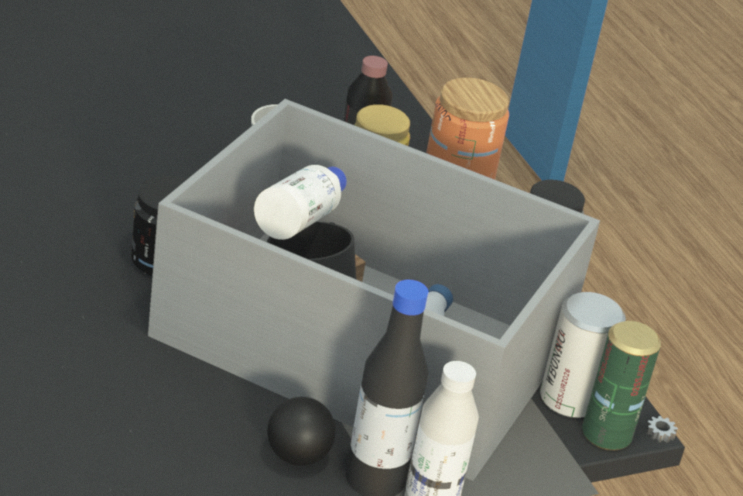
estimated depth of the jar at [470, 125]: 6.5 ft
camera-to-bottle at [445, 435] distance: 5.1 ft
the point at [265, 108] depth: 6.7 ft
estimated depth of the point at [481, 277]: 6.1 ft
the point at [737, 94] or the can at [621, 384] nearer camera: the can at [621, 384]
depth reading for the point at [226, 299]: 5.6 ft
